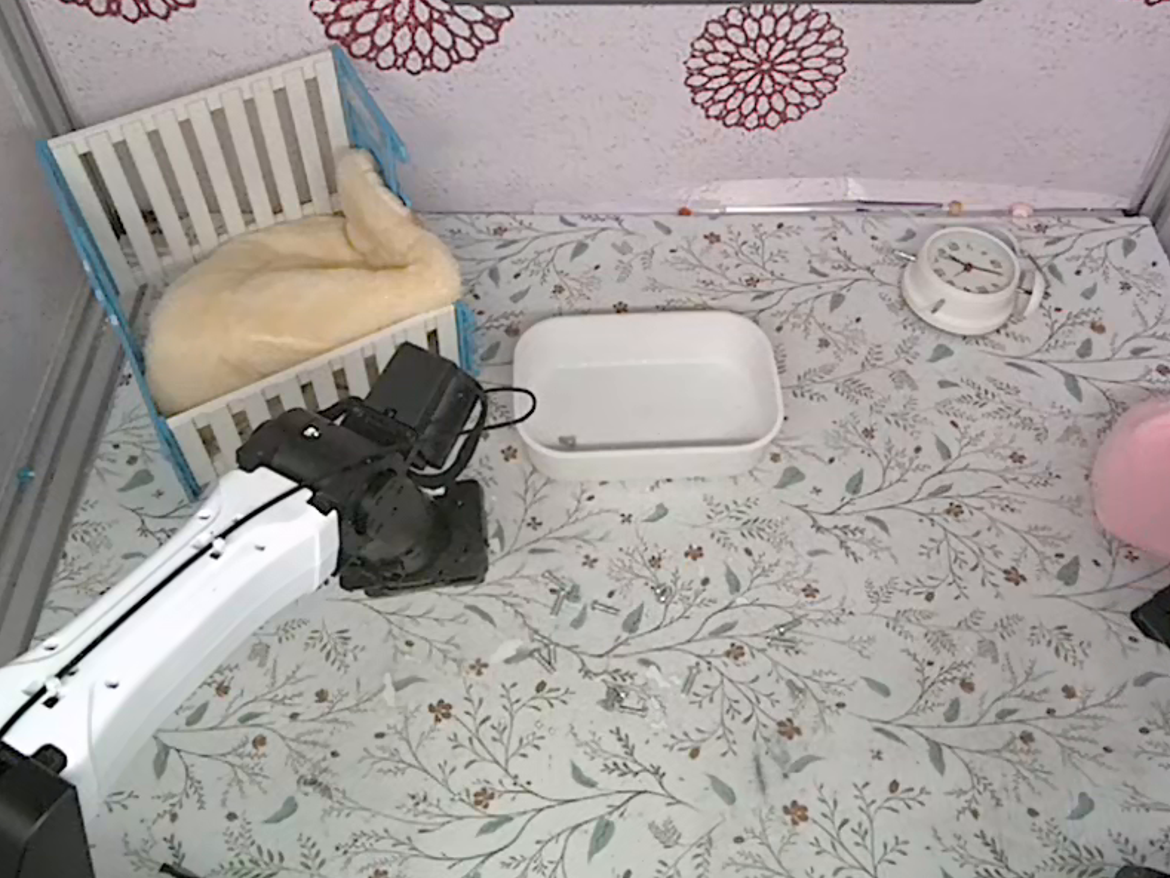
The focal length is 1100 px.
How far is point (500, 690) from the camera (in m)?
0.898
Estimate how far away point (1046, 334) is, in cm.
113.5
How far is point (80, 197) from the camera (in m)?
1.032
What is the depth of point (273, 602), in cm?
54.7
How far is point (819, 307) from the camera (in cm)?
116.2
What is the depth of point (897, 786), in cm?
85.1
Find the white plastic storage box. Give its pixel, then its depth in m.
(718, 378), 1.079 m
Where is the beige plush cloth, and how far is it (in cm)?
(248, 304), 103.5 cm
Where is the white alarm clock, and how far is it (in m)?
(964, 278), 1.133 m
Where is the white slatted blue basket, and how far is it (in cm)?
(141, 195), 107.5 cm
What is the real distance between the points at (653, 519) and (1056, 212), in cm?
61.6
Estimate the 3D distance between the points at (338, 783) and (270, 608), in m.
0.375
